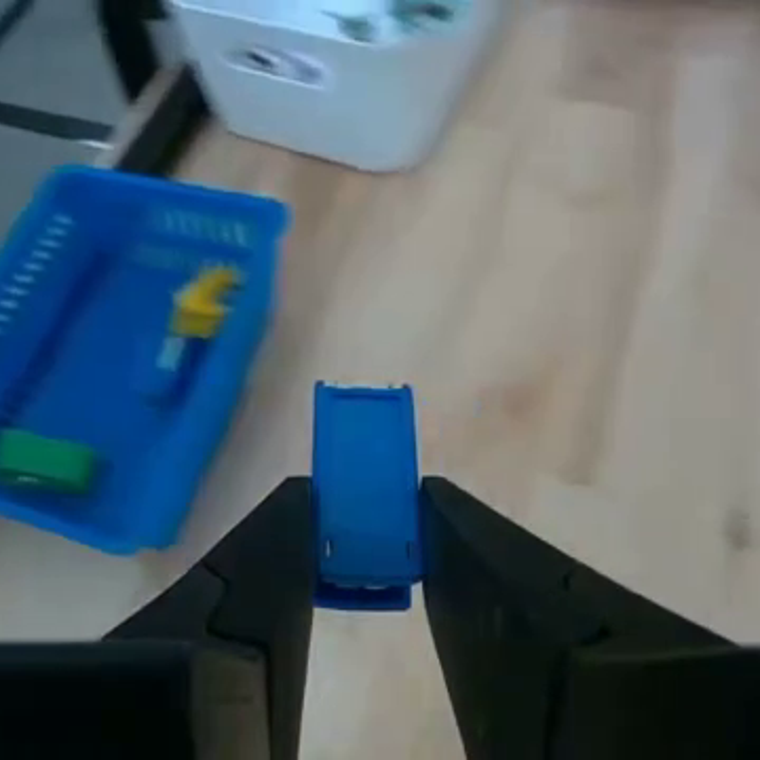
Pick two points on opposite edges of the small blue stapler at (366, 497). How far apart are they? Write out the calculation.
Actual size ≈ 3.6 cm
Edge pixels: (366, 387), (366, 609)
Size in pixels = 609 − 387 = 222 px
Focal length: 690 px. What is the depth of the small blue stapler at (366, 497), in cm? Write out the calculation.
Depth = focal length × actual size / size in pixels = 690 × 3.6 / 222 = 11.2 cm
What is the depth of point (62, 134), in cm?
165.9
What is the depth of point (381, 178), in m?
0.354
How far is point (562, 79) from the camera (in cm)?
37.2
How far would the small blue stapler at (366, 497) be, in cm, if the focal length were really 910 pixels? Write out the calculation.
Depth = focal length × actual size / size in pixels = 910 × 3.6 / 222 = 14.8 cm
